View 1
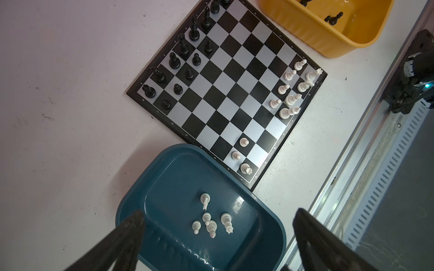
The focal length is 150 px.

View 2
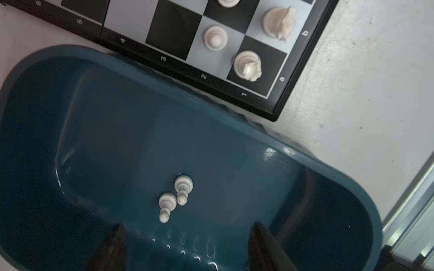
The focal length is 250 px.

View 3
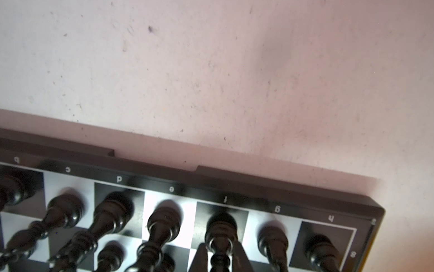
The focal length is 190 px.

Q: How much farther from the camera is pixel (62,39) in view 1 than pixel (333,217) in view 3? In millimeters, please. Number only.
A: 167
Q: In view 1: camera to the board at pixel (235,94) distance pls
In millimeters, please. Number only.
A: 290
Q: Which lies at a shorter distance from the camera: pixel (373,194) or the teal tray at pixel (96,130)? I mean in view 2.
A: teal tray at pixel (96,130)
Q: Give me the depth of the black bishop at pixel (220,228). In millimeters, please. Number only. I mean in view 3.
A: 105
